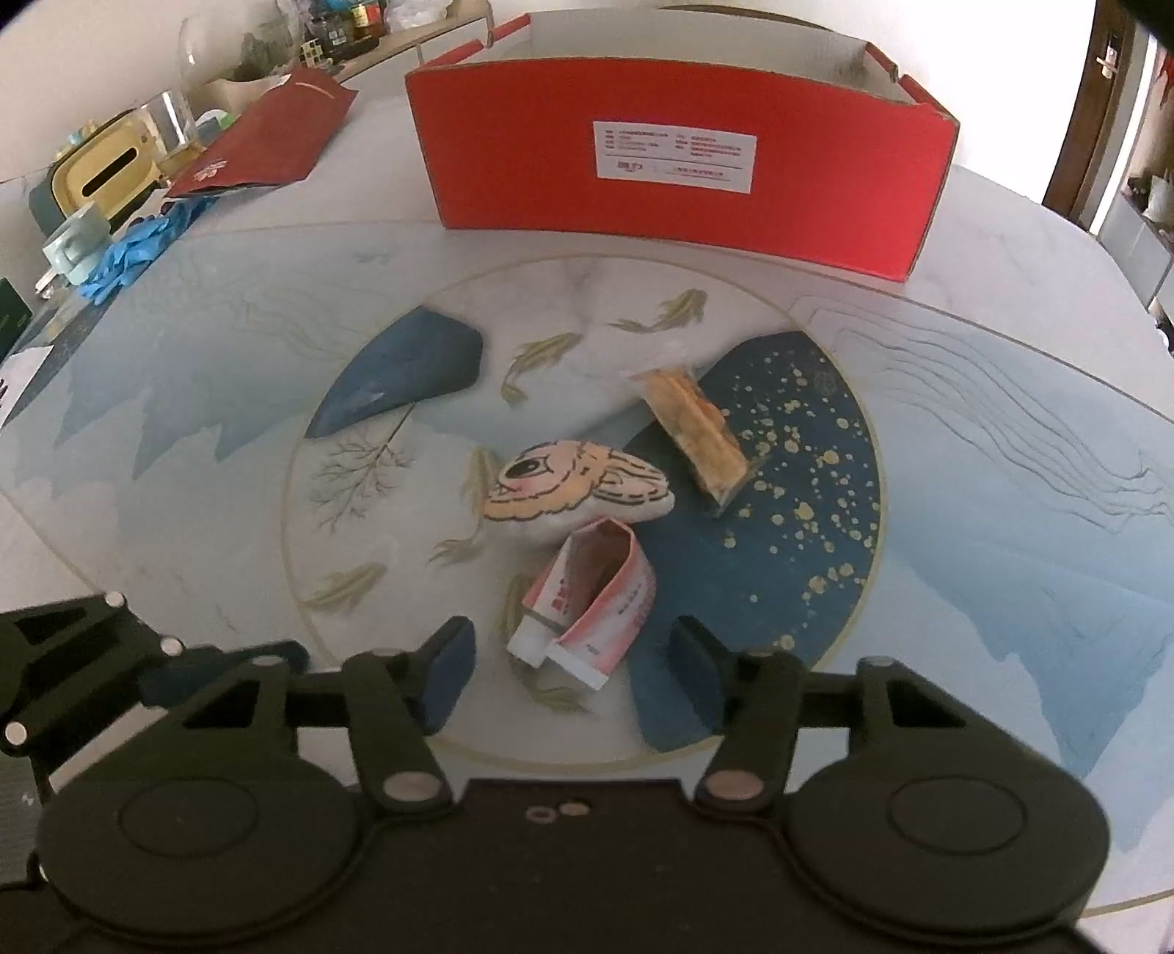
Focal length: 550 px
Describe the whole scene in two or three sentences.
A black gripper points across a tabletop decorated with blue shapes, gold flecks and fish. In front of it are a folded pink and white tube, a pale object with a cartoon face, and a snack-like bar in clear wrapping. An open red box stands farther back, with assorted household items off to the left.
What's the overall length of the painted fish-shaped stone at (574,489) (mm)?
The object referred to as the painted fish-shaped stone at (574,489) is roughly 54 millimetres long.
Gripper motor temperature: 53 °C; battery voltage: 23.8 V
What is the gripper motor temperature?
The gripper motor temperature is 53 °C.
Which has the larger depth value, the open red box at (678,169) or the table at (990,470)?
For the open red box at (678,169) versus the table at (990,470), the deeper object is the open red box.
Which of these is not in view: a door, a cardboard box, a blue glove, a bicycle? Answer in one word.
Bicycle
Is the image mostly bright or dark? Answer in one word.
Bright
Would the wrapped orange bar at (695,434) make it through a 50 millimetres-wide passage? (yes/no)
yes
